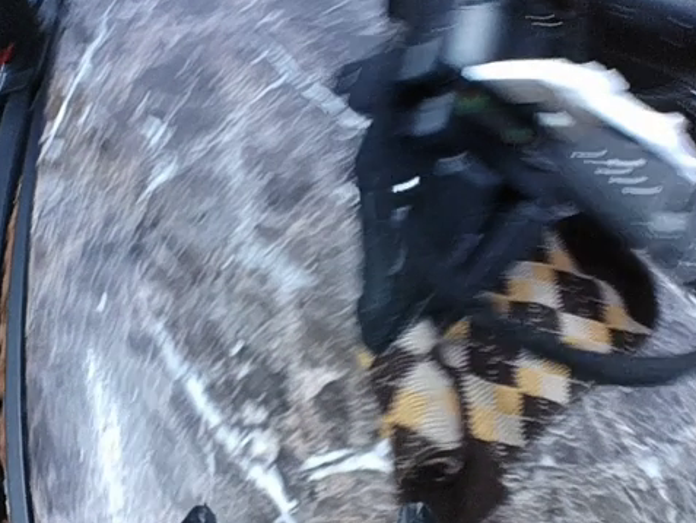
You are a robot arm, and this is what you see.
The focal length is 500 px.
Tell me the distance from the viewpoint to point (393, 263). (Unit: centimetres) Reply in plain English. In this image, the depth of point (393, 263) is roughly 17.7 cm.
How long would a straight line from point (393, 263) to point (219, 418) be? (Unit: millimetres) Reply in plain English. distance from point (393, 263) to point (219, 418) is roughly 90 mm
